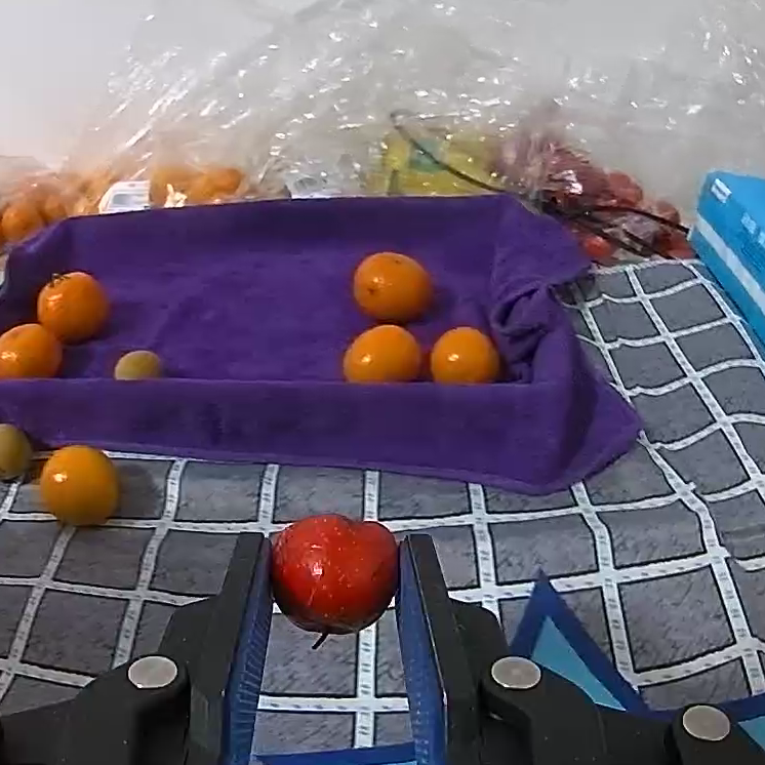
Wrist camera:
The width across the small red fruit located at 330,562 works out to 2.2 cm.
